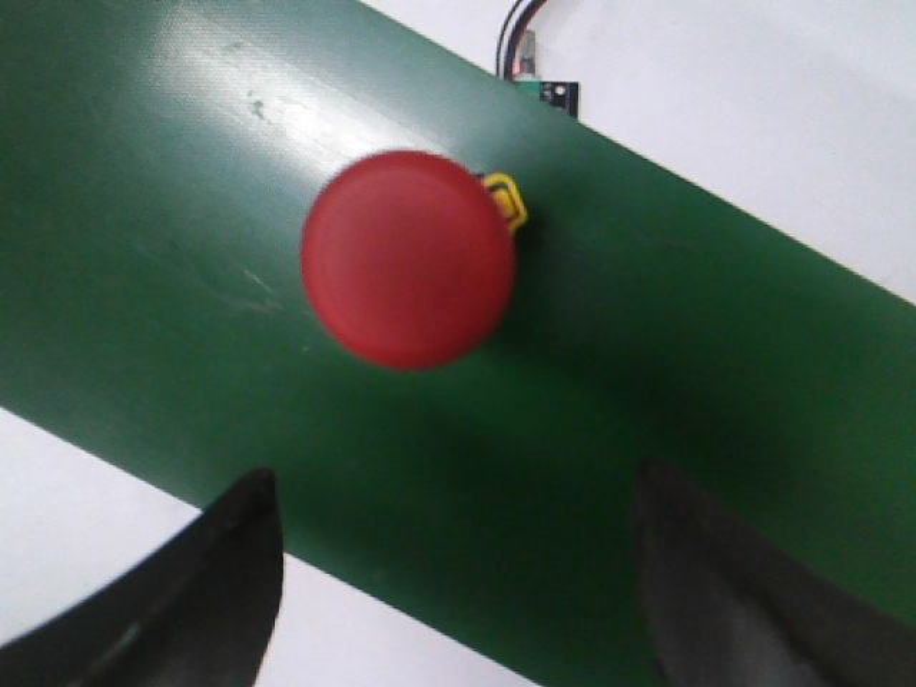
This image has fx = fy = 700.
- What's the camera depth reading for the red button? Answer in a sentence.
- The camera is separated from the red button by 92 millimeters.
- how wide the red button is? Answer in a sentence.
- Width-wise, the red button comes in at 28 millimeters.
